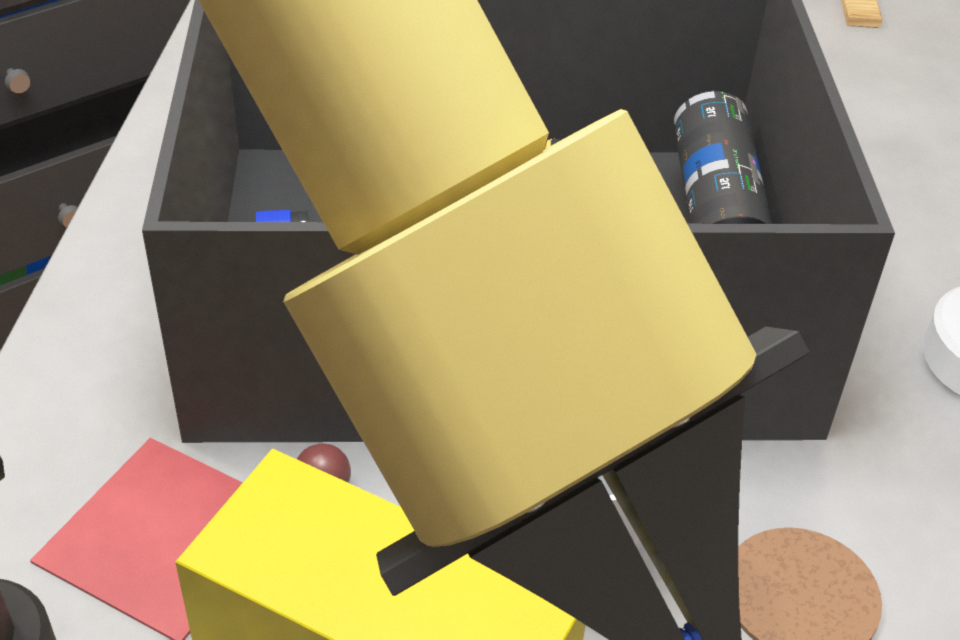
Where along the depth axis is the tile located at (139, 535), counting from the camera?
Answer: 753 millimeters.
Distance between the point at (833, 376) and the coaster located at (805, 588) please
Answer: Around 128 millimeters.
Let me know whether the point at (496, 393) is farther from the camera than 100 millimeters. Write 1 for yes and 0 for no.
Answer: 1
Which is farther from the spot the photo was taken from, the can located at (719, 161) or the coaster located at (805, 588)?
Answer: It's the can.
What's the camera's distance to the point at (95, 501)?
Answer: Depth: 770 millimeters.
